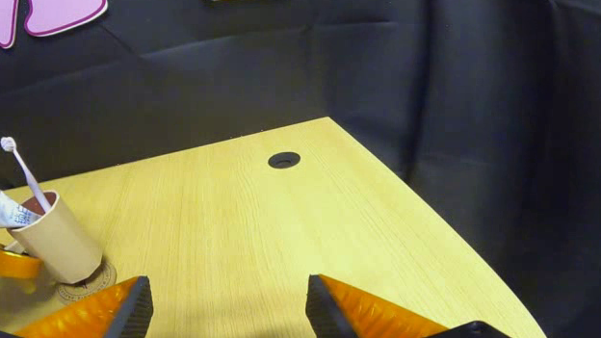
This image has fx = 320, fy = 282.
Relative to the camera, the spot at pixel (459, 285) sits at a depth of 253 millimeters.
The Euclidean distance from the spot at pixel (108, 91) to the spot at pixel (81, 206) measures 234 millimeters.
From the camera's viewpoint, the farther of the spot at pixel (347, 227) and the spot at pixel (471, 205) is the spot at pixel (471, 205).
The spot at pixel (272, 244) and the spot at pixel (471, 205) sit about 445 millimeters from each other.
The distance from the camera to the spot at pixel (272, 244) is 333 millimeters.
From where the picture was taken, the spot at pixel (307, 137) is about 558 millimeters away.
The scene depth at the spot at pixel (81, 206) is 418 millimeters.
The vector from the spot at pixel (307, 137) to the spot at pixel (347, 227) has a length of 255 millimeters.
